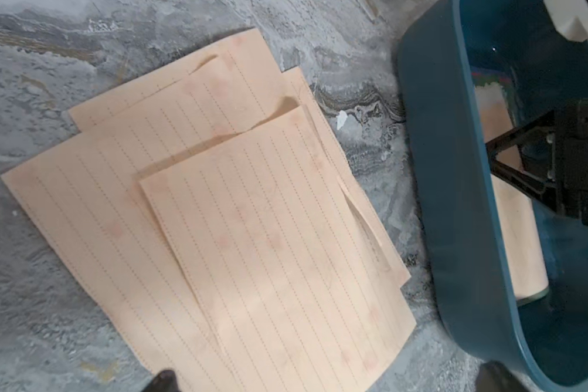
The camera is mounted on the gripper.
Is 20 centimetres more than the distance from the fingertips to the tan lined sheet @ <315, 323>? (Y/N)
Y
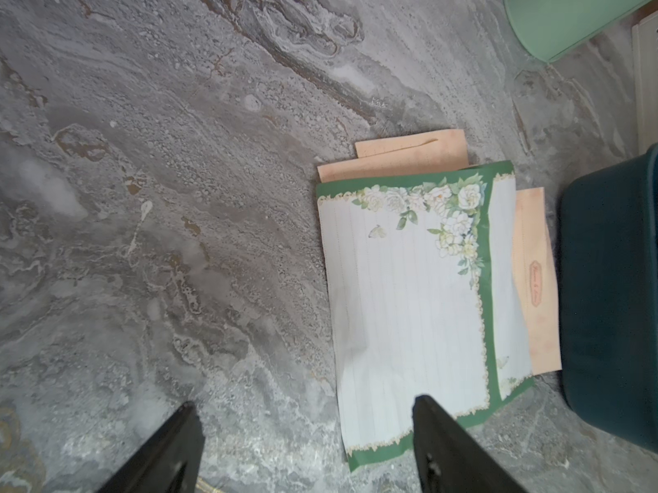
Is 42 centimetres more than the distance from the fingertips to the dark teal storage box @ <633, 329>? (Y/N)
Y
